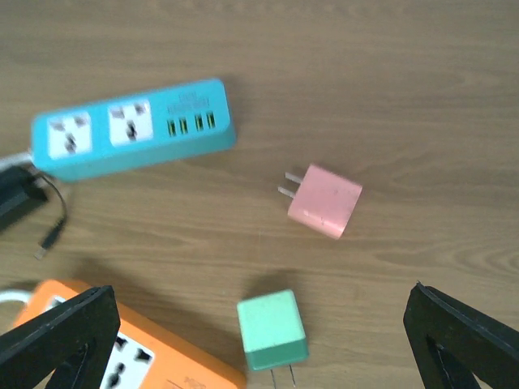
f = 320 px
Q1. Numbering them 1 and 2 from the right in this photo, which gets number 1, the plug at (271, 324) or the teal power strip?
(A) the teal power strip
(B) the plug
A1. B

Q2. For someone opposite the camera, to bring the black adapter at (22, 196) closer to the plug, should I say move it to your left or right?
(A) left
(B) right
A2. A

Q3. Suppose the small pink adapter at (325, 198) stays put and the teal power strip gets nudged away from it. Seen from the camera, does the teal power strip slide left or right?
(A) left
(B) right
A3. A

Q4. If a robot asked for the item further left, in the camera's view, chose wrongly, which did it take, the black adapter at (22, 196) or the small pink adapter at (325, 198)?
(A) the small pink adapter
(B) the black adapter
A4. A

